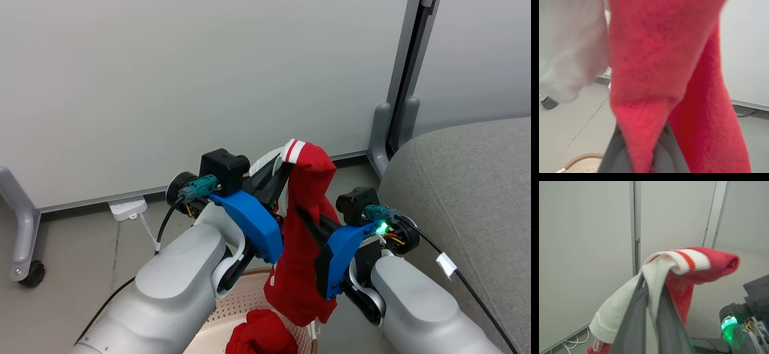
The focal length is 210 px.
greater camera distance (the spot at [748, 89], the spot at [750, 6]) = The spot at [748, 89]
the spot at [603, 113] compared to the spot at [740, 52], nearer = The spot at [740, 52]
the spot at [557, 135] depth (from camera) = 71.2cm
